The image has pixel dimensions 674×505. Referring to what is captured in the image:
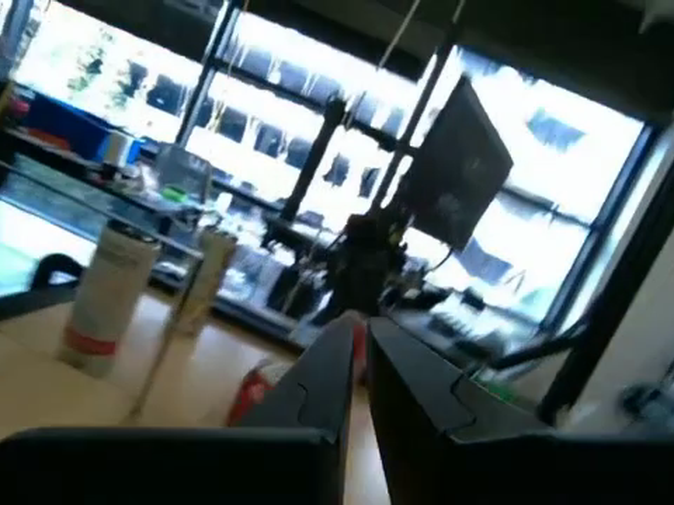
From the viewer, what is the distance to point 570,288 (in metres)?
3.546

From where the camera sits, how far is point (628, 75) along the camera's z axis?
3.162m

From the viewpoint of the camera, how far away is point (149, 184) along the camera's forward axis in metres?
2.184

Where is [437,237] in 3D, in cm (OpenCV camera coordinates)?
(28.5, -4.2, 132.4)

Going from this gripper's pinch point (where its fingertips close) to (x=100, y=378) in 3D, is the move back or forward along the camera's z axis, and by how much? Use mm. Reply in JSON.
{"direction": "forward", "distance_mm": 335}

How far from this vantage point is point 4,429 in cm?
27.7

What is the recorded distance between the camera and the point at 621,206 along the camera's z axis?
11.050 feet

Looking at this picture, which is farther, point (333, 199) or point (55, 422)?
point (333, 199)

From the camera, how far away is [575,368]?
2.429 ft

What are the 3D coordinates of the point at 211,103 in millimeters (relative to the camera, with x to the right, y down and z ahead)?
(-970, -1148, 3447)

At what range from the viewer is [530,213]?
11.612 feet

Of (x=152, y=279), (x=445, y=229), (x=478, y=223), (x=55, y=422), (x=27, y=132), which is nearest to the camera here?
(x=55, y=422)

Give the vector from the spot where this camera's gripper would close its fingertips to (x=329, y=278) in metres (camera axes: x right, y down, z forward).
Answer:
(-0.016, 0.015, 0.501)

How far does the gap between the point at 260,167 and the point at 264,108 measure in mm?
445

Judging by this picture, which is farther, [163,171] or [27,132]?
[163,171]

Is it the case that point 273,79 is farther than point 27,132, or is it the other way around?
point 273,79

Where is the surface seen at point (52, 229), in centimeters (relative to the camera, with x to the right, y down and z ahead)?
(-221.9, -18.1, 340.8)

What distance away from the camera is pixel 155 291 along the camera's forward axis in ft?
2.479

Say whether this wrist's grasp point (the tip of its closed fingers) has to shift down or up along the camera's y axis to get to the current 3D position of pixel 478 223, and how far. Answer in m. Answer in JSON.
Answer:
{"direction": "up", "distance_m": 0.112}

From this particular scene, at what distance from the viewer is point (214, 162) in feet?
11.535

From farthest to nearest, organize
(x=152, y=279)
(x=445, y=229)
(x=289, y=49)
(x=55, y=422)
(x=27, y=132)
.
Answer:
(x=289, y=49)
(x=27, y=132)
(x=445, y=229)
(x=152, y=279)
(x=55, y=422)

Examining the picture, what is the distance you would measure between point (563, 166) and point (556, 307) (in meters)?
1.078

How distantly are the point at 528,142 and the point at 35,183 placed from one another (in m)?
3.820

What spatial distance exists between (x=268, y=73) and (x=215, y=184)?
0.934 m

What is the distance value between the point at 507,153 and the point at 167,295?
109.4cm

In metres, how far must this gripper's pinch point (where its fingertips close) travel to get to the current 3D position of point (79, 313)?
0.400

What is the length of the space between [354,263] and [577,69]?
3276mm
